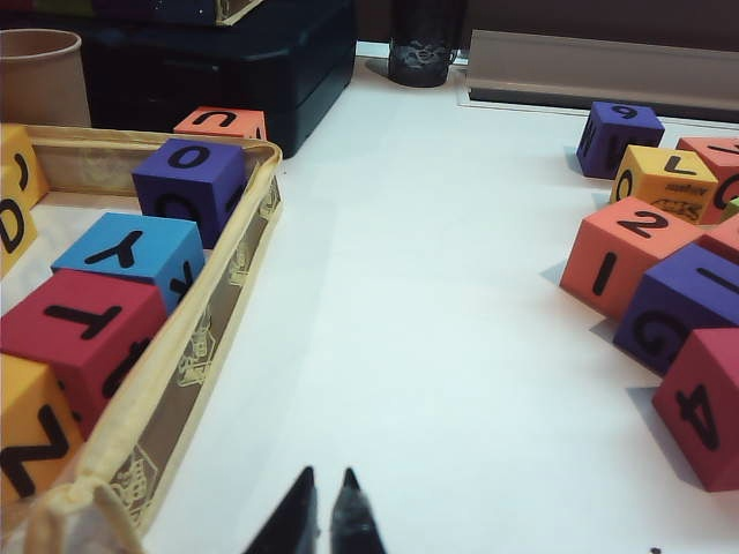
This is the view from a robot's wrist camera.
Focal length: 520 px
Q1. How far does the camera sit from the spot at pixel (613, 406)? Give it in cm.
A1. 26.2 cm or so.

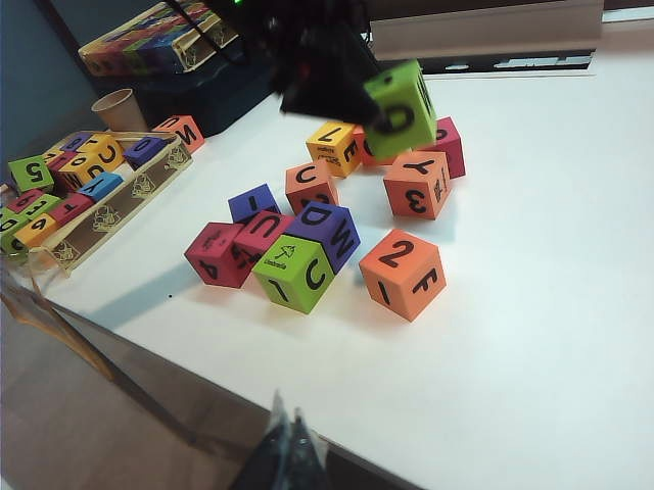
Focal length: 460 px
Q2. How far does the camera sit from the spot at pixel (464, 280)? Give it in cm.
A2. 41.9 cm or so.

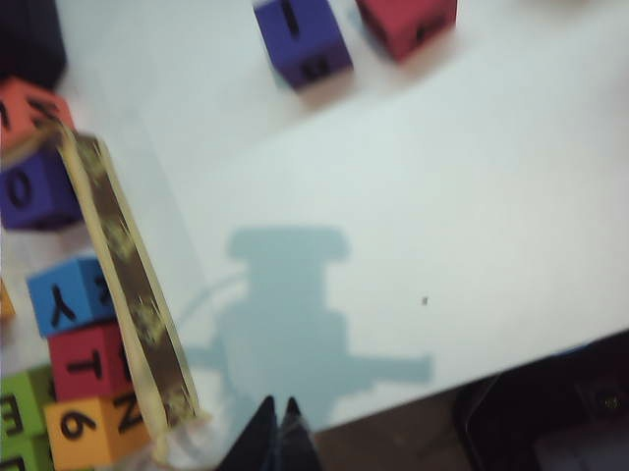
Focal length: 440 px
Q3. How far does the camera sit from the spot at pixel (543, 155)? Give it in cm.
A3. 30.7 cm or so.

